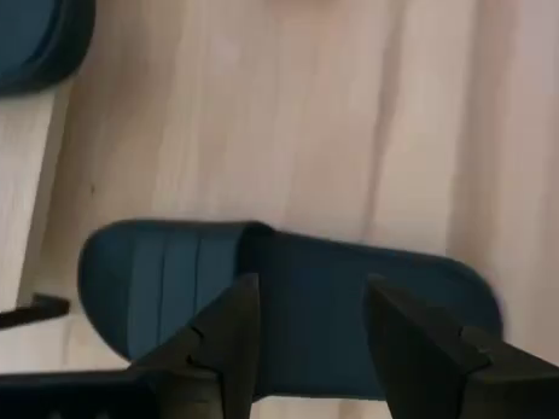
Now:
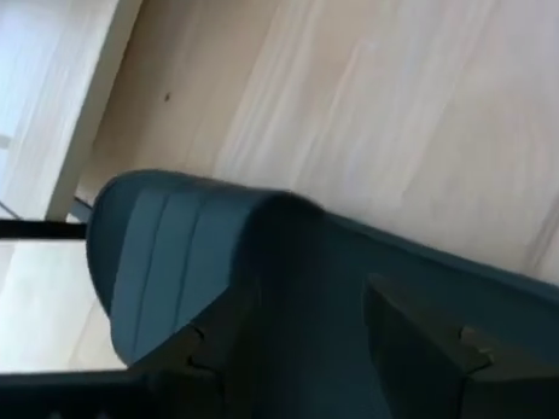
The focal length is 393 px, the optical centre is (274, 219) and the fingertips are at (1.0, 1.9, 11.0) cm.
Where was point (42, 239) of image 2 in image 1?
[7, 327]
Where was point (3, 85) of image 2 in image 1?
out of view
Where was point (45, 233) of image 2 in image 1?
[11, 321]
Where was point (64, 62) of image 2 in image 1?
[6, 178]
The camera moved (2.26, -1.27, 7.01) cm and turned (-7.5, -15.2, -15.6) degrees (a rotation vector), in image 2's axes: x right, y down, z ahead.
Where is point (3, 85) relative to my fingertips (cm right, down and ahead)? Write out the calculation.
In image 1: out of view, so can't triangulate
Estimated depth ≈ 21.8 cm
Right of the camera ≈ -15.3 cm
Down from the camera ≈ -7.6 cm
From the fingertips = (right, down, depth) - fingertips = (-15.3, -7.6, 21.8) - (1.0, 1.9, 11.0) = (-16.3, -9.5, 10.8) cm
If I closed now, would that point be between the fingertips? no
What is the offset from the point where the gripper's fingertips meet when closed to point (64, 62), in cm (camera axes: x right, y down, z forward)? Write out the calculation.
In image 1: (6, 178)
Lens distortion: small
Corrected for the turn = (6, 178) rotated by (7.5, 15.2, 15.6) degrees = (156, 82)
Parallax in x = 156 - 64 = 92 px
Pixels from centre = 156 - 274 = -118 px
Depth = (focal length * move right - pixels from centre * move ahead) / parallax = (393 * 2.26 - (-118) * 7.01) / 92 = (888.18 - (-827.18)) / 92 = 1715.36 / 92 = 18.6 cm
Right of the camera ≈ -10.0 cm
Down from the camera ≈ -7.6 cm
From the fingertips = (right, down, depth) - fingertips = (-10.0, -7.6, 18.6) - (1.0, 1.9, 11.0) = (-11.0, -9.5, 7.6) cm
If I closed now, would that point be between the fingertips? no
